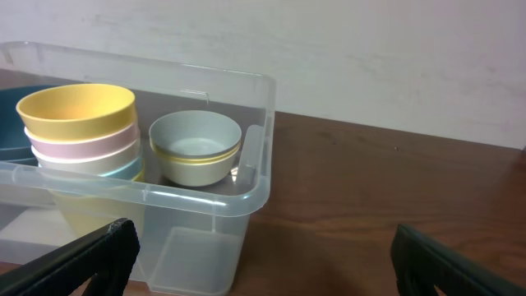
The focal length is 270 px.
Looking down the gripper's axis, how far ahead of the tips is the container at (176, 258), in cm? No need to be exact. Around 8 centimeters to go.
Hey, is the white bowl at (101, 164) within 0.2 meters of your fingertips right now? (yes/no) yes
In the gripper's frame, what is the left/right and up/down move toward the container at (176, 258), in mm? Move the gripper 67 millimeters to the left and 95 millimeters down.
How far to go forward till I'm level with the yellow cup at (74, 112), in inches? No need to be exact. 6 inches more.
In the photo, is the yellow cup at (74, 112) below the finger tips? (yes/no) No.
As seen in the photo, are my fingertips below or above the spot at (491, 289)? The fingertips appear above the spot at (491, 289) in the photo.
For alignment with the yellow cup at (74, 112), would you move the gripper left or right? Looks like left.
